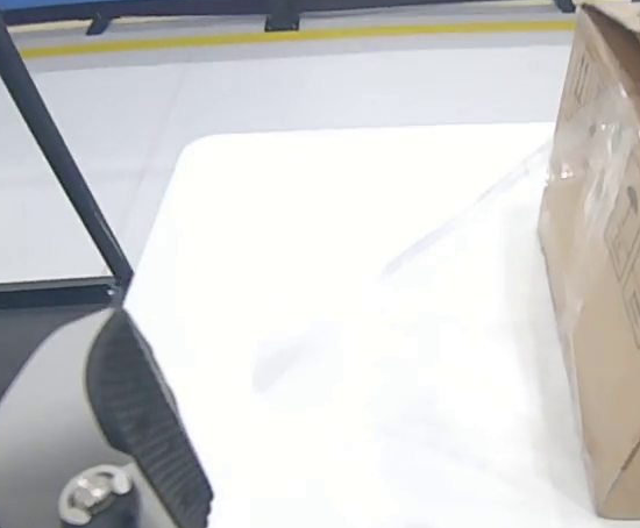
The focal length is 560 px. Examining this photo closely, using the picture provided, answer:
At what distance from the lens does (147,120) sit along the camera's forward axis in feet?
6.435

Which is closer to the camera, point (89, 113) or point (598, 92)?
point (598, 92)

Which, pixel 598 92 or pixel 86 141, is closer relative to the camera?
pixel 598 92

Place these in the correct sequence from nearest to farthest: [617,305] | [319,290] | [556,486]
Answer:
[617,305]
[556,486]
[319,290]

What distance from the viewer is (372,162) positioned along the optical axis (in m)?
0.502

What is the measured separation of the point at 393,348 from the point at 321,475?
9.5cm

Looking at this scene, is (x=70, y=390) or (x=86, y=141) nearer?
(x=70, y=390)

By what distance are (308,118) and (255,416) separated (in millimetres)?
1652

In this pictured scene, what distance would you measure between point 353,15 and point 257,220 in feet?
7.252

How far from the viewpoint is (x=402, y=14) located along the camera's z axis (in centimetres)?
240.1

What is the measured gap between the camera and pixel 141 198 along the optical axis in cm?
164.9

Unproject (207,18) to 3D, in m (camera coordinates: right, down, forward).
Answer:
(-0.457, -1.011, 2.496)

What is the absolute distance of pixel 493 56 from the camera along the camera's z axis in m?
2.093

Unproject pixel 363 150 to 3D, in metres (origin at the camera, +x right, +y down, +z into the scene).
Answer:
(0.040, -0.102, 0.517)

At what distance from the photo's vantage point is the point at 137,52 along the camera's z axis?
7.676ft

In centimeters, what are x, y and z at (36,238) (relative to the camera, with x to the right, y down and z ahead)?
(-72.8, -6.1, 156.2)

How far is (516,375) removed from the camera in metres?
0.324

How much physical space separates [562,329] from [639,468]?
0.122 m

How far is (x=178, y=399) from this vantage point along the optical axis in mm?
345

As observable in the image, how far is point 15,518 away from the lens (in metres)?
0.083

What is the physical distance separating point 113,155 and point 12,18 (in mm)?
1084

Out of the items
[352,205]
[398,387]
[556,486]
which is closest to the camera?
[556,486]

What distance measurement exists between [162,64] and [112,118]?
0.379 meters
